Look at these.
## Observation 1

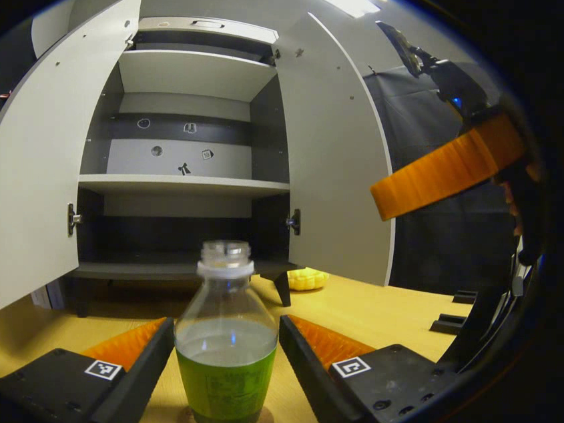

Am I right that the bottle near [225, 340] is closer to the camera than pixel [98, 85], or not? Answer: Yes
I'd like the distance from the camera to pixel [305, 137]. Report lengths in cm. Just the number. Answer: 45.0
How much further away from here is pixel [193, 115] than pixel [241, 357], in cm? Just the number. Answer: 55.6
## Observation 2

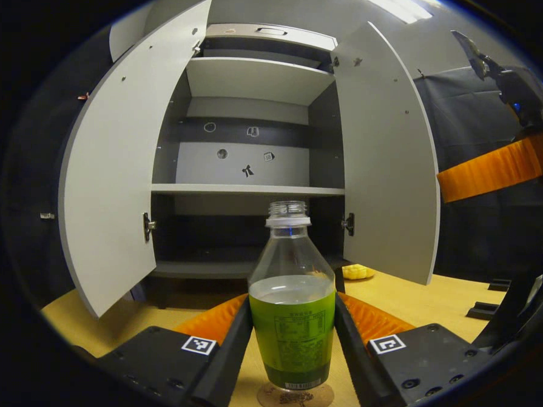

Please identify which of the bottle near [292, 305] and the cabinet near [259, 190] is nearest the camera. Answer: bottle
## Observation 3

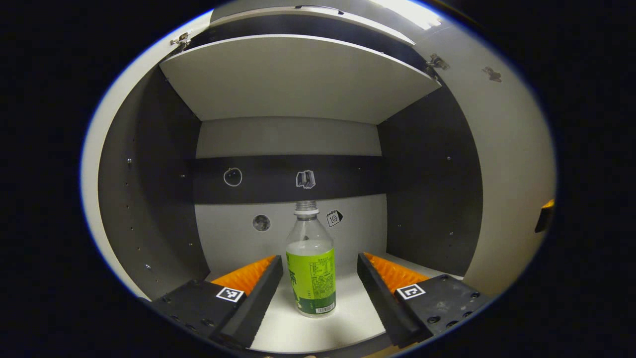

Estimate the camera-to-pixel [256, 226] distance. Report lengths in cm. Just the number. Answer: 32.0
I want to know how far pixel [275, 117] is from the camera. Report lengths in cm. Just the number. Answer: 35.3
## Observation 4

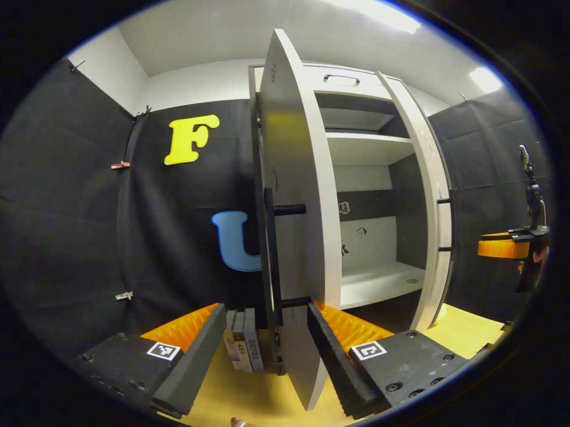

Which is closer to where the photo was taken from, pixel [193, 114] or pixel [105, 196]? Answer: pixel [105, 196]
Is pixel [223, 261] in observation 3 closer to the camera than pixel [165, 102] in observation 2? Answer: Yes
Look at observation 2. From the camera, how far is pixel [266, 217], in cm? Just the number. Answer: 67.3
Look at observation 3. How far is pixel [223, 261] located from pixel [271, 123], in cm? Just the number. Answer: 40.0
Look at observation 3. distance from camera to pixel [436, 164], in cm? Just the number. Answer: 25.5
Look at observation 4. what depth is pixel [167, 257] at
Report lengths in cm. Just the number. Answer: 75.8
